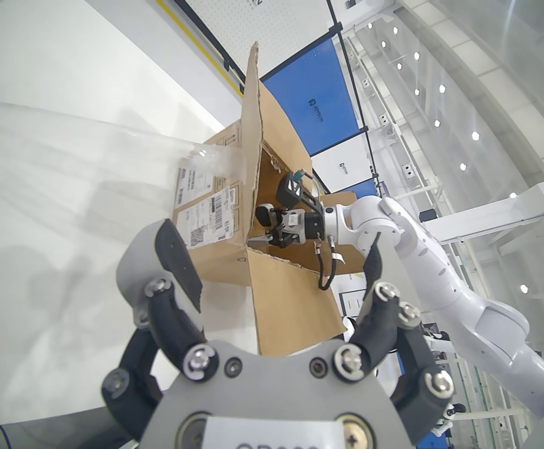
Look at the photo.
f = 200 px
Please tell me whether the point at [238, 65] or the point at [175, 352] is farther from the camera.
the point at [238, 65]

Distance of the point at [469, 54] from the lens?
12.2ft

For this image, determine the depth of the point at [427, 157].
17.8ft

